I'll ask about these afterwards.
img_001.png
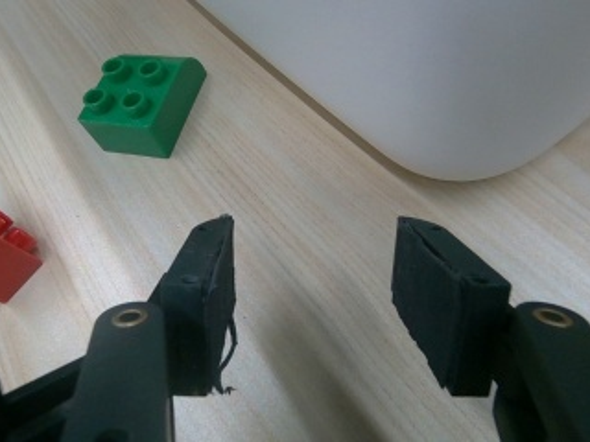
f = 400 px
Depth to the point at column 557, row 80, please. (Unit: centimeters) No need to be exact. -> 9 centimeters
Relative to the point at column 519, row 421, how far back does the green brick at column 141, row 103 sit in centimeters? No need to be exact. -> 7 centimeters
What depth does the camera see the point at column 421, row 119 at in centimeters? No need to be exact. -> 11 centimeters
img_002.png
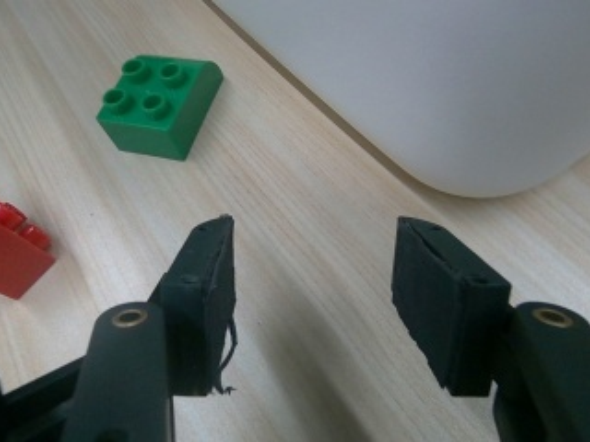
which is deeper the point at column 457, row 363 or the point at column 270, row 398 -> The point at column 270, row 398
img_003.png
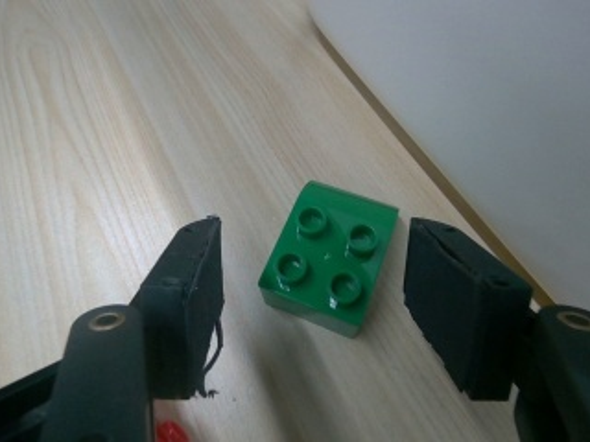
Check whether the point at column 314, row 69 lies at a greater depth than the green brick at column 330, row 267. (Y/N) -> Y
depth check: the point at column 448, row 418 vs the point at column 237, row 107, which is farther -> The point at column 237, row 107
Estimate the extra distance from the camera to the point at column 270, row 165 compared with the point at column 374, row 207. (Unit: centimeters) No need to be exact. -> 3 centimeters
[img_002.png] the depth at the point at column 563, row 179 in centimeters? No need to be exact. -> 14 centimeters
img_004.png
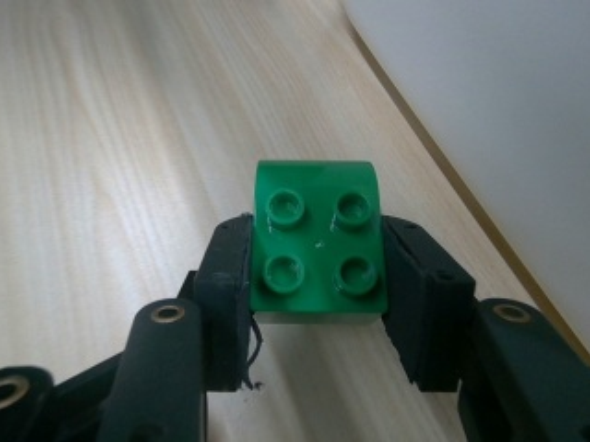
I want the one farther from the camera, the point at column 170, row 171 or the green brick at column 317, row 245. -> The point at column 170, row 171
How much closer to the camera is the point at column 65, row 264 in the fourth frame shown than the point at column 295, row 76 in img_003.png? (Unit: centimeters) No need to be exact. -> 4 centimeters
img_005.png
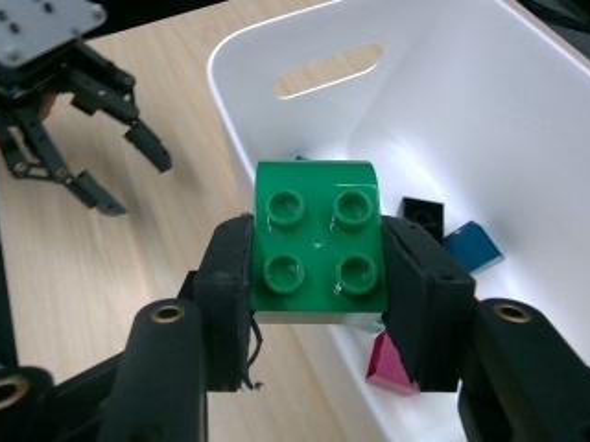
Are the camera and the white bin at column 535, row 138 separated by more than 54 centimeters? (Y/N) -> N
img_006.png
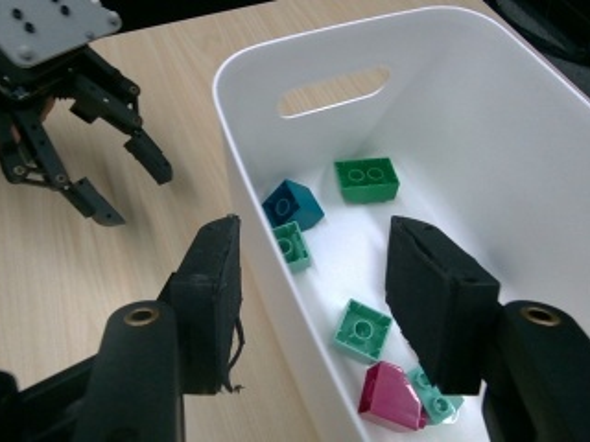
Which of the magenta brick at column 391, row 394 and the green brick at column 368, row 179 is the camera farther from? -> The green brick
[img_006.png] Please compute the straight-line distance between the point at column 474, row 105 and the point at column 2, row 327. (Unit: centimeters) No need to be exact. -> 36 centimeters
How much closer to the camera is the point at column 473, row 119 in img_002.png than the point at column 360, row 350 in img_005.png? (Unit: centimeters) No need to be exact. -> 18 centimeters
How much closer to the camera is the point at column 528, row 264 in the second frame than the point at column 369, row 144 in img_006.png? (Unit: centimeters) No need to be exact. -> 21 centimeters
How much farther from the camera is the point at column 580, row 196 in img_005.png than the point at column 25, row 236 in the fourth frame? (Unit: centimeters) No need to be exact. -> 9 centimeters
